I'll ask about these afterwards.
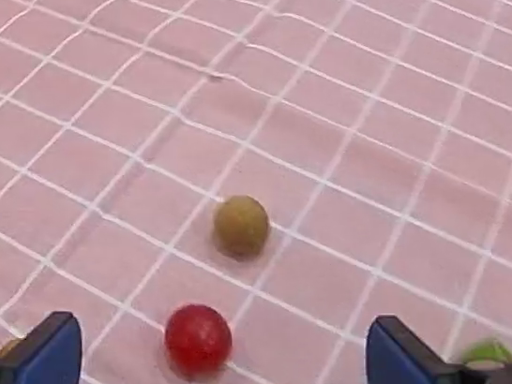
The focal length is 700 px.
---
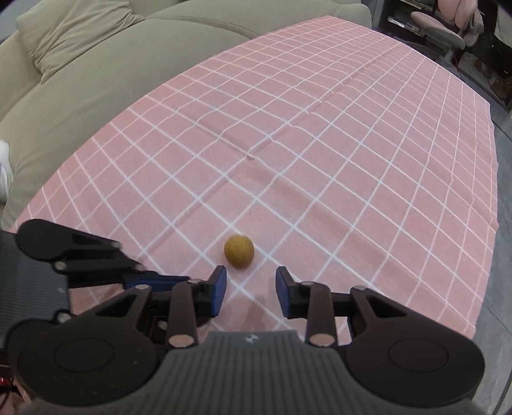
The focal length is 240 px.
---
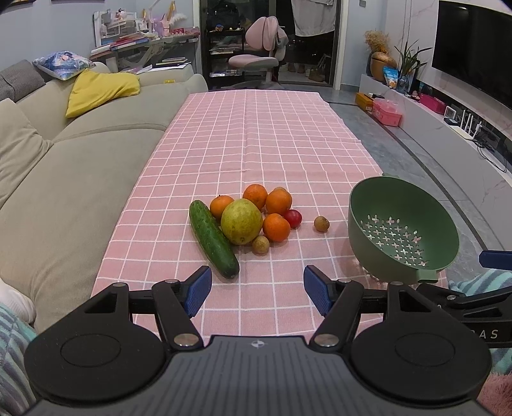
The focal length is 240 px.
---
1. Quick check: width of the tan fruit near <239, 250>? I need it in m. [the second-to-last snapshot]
approximately 0.027 m
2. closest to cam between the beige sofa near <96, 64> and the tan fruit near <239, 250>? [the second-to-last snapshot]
the tan fruit
